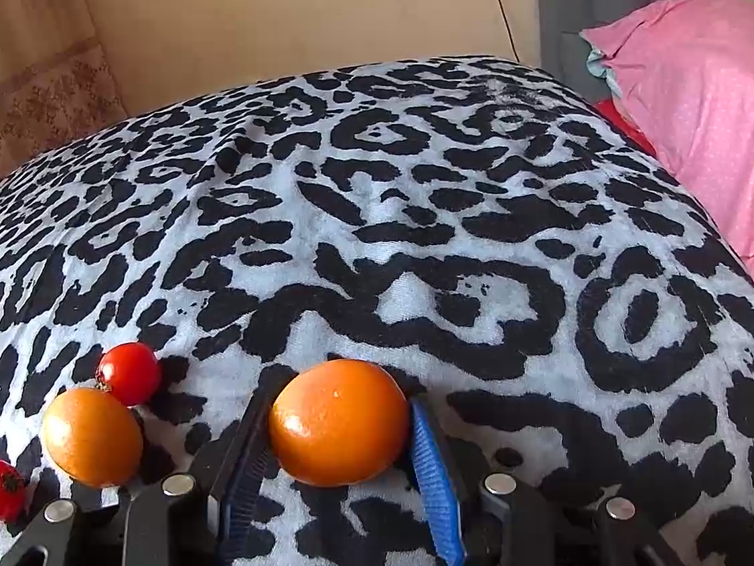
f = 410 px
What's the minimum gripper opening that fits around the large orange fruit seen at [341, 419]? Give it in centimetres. In reality, the large orange fruit seen at [341, 419] is 3.9 centimeters wide.
